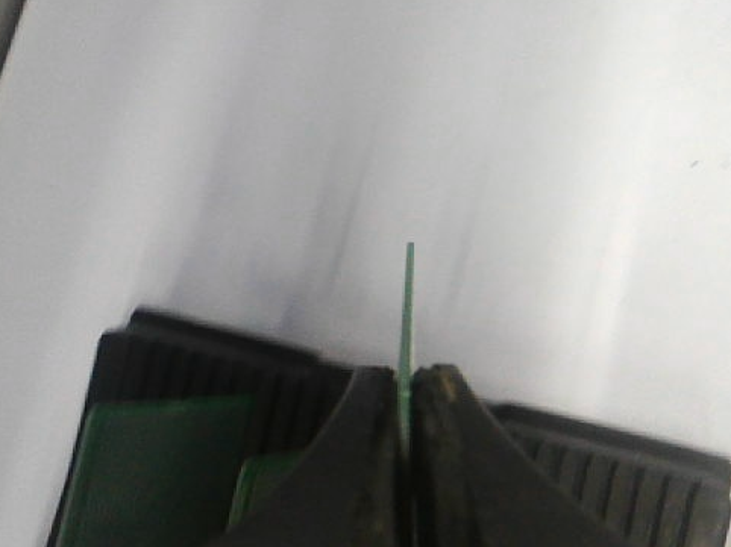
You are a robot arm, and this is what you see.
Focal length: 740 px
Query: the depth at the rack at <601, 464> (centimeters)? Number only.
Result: 27.6
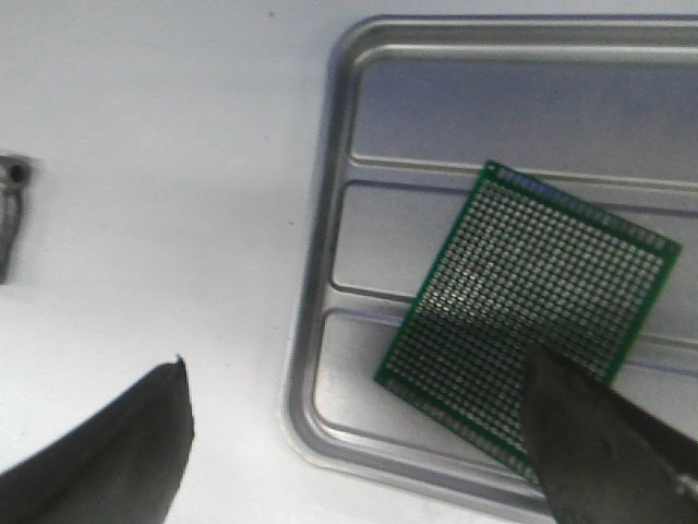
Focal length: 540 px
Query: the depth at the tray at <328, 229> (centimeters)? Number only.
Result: 18.7
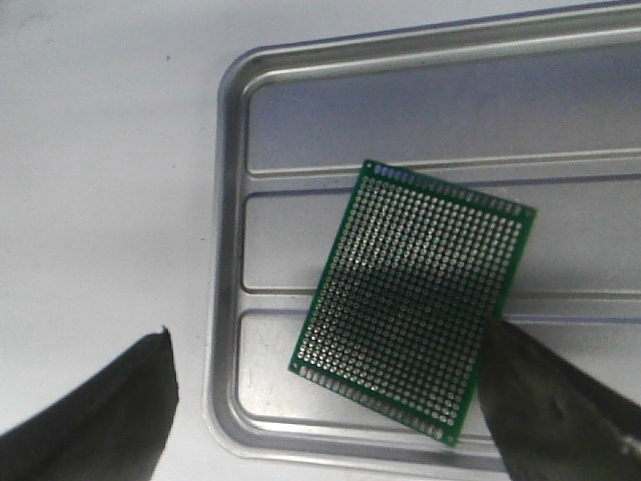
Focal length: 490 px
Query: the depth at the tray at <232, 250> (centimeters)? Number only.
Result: 18.9
